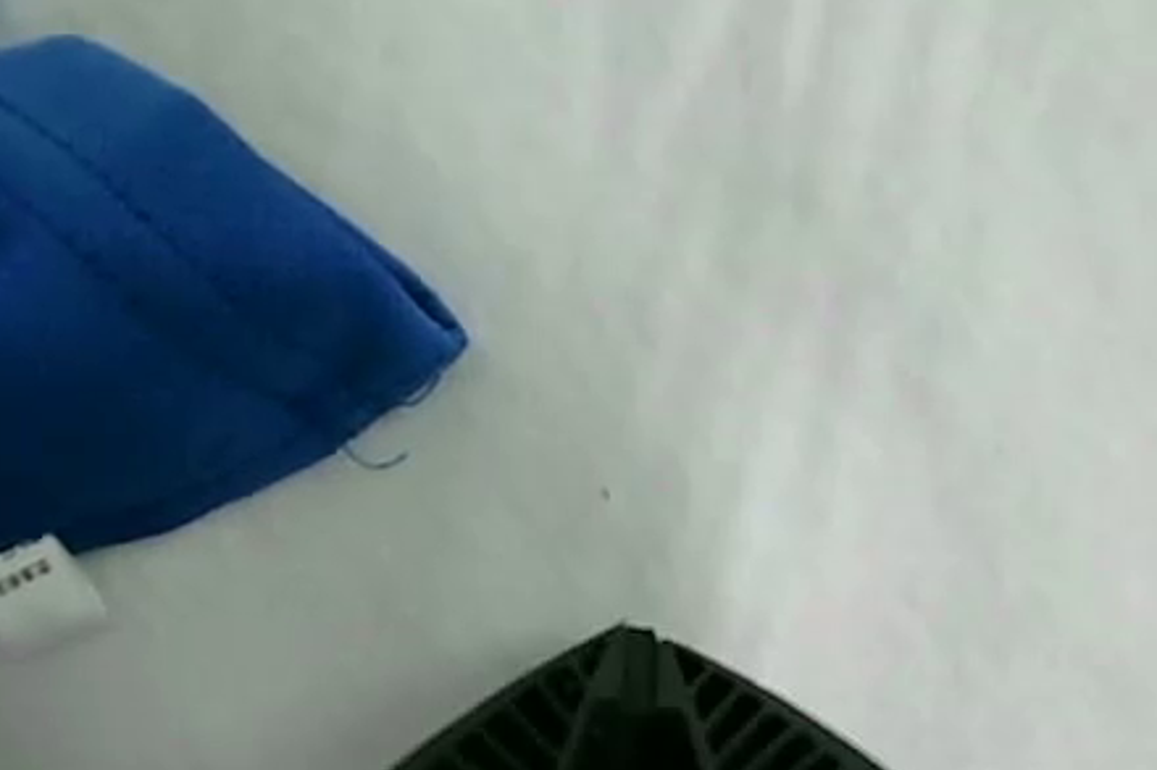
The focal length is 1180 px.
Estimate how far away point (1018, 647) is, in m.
0.131
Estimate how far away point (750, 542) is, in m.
0.132
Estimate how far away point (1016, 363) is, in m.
0.127
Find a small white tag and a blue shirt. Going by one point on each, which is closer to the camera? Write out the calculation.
Small white tag: at (32, 592), depth: about 14.0 cm
Blue shirt: at (85, 314), depth: about 10.7 cm
Compare the depths: 10.7 < 14.0
Closer: blue shirt
